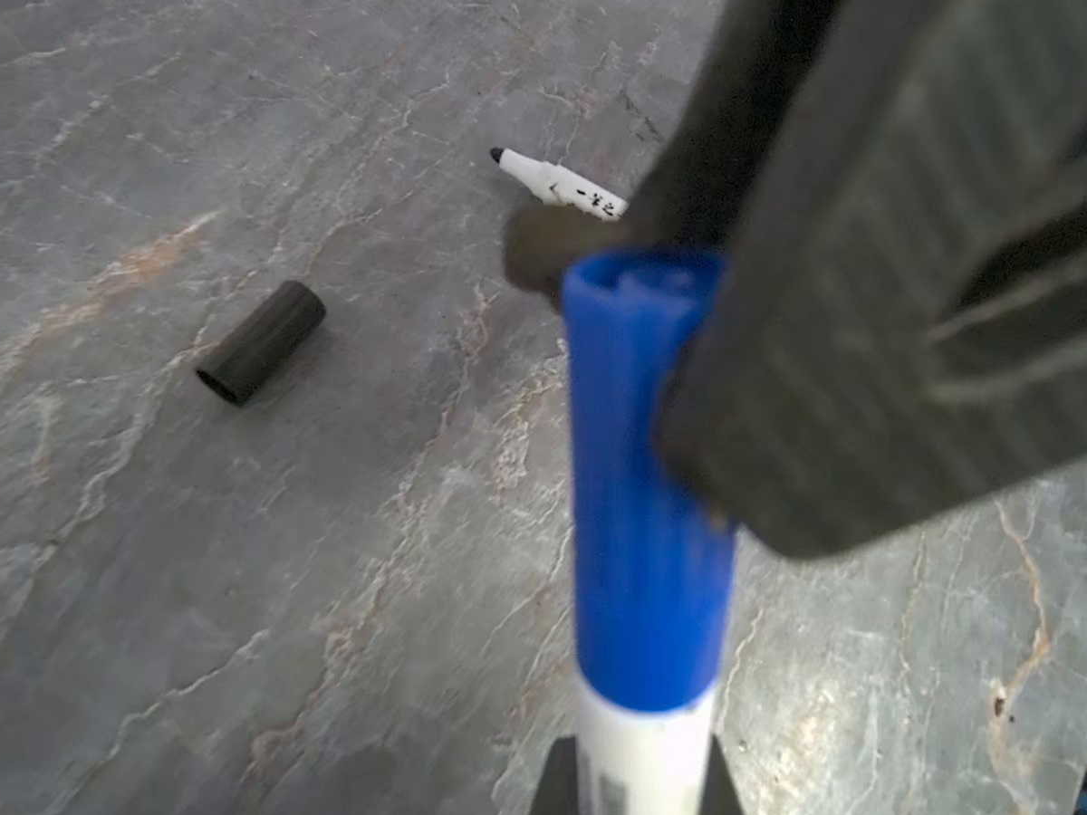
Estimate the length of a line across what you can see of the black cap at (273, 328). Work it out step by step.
Physical span ≈ 3.5 cm
Opposite edges: (214, 391), (309, 291)
Span in the image = √((309 - 214)² + (391 - 291)²) = 138 px
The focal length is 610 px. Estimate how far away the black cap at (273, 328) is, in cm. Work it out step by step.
Depth = focal length × physical span / span in the image = 610 × 3.5 / 138 = 15.5 cm
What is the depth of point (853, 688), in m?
0.174
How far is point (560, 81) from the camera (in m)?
0.249
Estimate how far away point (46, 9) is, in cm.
20.1
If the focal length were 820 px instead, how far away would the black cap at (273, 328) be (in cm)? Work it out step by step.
Depth = focal length × physical span / span in the image = 820 × 3.5 / 138 = 20.8 cm
